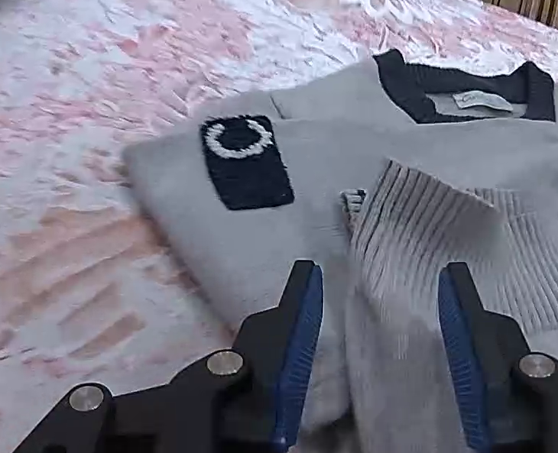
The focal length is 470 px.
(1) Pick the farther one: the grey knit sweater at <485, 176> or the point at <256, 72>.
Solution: the point at <256, 72>
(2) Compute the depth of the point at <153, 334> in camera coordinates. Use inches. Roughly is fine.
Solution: 6 in
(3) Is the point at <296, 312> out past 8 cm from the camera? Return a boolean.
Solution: true
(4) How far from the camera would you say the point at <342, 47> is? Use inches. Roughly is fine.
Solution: 11 in
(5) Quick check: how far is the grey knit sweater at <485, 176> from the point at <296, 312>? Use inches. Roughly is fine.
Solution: 5 in
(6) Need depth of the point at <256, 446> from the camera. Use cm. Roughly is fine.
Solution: 7 cm
